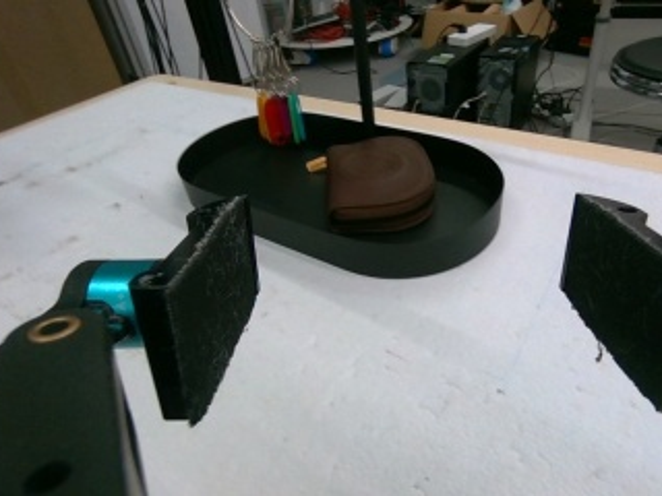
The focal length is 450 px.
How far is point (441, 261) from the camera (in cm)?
29.4
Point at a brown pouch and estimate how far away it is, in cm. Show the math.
Position in the image: (381, 184)
Edges: (327, 183), (435, 183)
Size in the image = 435 - 327 = 108 px
Real size: about 8.4 cm
Distance = focal length * real size / size in the image = 450 * 8.4 / 108 = 35.0 cm
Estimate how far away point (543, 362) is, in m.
0.239
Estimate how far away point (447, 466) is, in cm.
20.2
